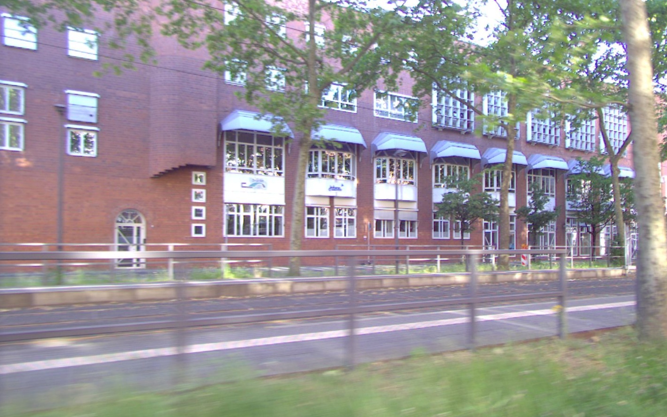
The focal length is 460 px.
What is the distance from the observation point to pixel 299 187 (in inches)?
622

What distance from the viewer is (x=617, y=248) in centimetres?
2473

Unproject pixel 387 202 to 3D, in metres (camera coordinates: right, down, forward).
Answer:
(4.05, -0.43, 34.61)

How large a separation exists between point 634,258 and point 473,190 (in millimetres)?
26821

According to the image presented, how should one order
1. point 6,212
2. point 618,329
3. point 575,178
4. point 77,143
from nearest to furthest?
1. point 618,329
2. point 6,212
3. point 77,143
4. point 575,178

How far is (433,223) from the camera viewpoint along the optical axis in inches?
1694

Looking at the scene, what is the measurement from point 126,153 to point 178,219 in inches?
176

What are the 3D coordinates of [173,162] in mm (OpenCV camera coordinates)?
(-9035, -2471, 26616)

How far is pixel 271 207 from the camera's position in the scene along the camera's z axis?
3032 centimetres

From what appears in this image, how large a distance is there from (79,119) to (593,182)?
37.8m

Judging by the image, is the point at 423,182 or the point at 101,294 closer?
the point at 101,294

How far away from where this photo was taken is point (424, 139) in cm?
3656

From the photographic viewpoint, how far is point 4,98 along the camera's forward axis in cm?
2403

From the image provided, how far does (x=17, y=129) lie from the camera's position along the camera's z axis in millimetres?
24880

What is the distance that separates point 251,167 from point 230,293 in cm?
1881

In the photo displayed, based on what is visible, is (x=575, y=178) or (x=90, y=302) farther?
(x=575, y=178)

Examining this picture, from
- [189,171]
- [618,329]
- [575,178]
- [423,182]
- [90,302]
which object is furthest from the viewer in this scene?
[575,178]

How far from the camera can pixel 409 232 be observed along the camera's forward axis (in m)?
35.4

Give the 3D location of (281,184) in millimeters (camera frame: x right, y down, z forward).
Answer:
(-3407, -1518, 30663)

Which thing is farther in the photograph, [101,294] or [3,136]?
[3,136]

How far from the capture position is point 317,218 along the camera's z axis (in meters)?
31.8

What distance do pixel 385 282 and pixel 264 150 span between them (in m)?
22.4

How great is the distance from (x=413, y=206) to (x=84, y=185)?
870 inches
